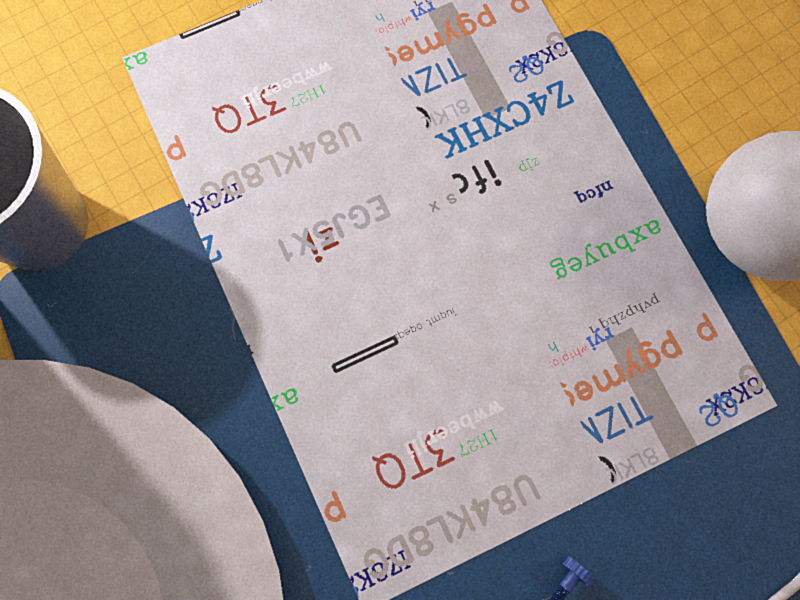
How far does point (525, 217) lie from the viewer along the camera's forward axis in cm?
40.9

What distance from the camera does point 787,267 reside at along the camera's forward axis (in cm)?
35.9

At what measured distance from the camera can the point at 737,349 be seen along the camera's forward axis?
39.3 centimetres

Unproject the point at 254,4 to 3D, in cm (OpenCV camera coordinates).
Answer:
(-7.6, -15.4, 43.8)

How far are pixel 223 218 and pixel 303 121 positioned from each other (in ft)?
0.21

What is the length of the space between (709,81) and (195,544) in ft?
1.10

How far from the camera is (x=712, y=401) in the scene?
15.25 inches

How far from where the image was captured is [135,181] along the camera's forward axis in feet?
1.36

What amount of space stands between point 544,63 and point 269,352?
0.20 meters

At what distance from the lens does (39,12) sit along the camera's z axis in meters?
0.44

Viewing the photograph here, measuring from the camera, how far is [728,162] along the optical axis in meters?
0.37

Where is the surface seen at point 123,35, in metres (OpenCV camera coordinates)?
(-0.143, -0.137, 0.435)

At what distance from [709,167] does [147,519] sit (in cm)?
31.4

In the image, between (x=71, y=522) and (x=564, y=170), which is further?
(x=564, y=170)

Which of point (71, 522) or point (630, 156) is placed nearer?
point (71, 522)

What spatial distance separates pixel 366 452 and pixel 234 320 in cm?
8.8

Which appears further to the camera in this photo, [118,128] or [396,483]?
[118,128]

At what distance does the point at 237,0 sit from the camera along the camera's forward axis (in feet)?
1.44

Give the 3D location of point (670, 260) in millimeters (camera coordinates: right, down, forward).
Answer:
(130, -19, 404)

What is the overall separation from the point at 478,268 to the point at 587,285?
0.05 metres

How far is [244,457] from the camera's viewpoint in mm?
382
